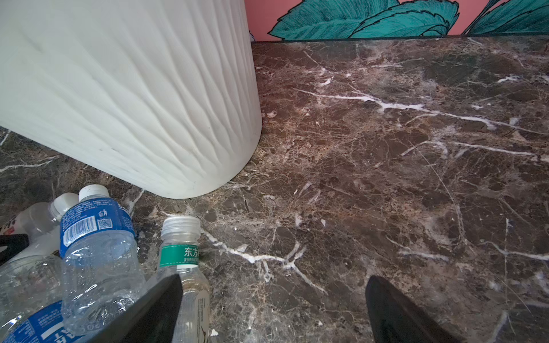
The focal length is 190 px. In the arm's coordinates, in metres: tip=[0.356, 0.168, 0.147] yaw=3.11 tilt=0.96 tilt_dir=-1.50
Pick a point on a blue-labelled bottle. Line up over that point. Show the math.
Blue-labelled bottle: pixel (101, 273)
Where the gripper would land: (288, 286)
Offset right in the image: about -0.172 m
Offset up in the image: about 0.013 m
Image right, in the arm's axes = (cos(yaw), sin(yaw)) = (cos(3.11), sin(3.11)) = (-1.000, 0.032)
Image up, in the arm's axes = (-sin(yaw), cos(yaw)) = (-0.032, -1.000)
Move = offset right * image right + offset up * image up = -0.172 * (-1.000, 0.032) + 0.013 * (-0.032, -1.000) = (0.172, -0.019) m
Goal = tip + move = (0.356, 0.168) + (0.172, -0.019) = (0.528, 0.149) m
Length of the move = sqrt(0.172^2 + (-0.019)^2) = 0.173 m
Lined up already (within 0.02 m)? 0.173 >= 0.02, so no
